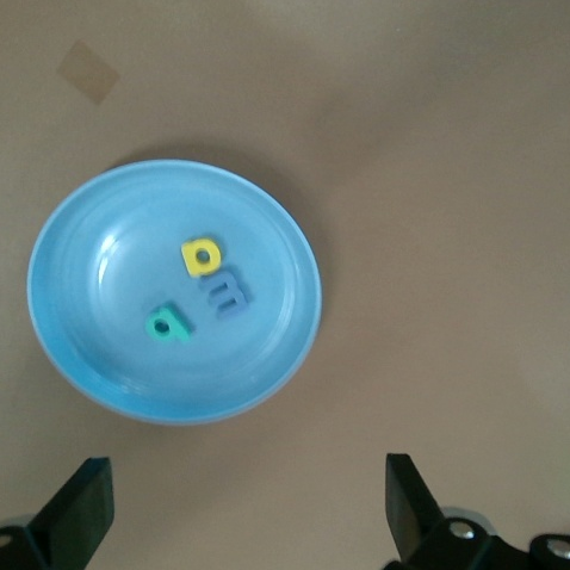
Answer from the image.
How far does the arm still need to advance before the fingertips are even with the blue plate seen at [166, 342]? 188 mm.
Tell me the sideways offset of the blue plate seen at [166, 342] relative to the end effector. 77 mm left.
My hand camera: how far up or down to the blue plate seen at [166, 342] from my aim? 5 mm up.
